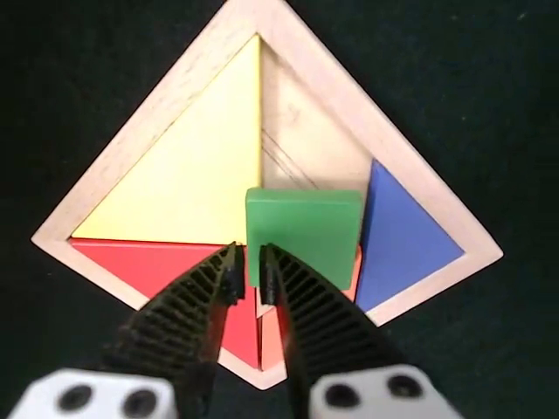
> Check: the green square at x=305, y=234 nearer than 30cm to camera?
yep
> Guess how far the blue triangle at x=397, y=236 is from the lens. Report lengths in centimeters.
~13.9cm
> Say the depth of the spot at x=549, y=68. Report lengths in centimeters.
~11.4cm
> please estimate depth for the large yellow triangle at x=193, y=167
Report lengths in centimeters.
~12.8cm
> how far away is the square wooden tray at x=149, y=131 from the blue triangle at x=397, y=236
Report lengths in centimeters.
~9.0cm
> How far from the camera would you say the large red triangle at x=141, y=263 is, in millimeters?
~147mm
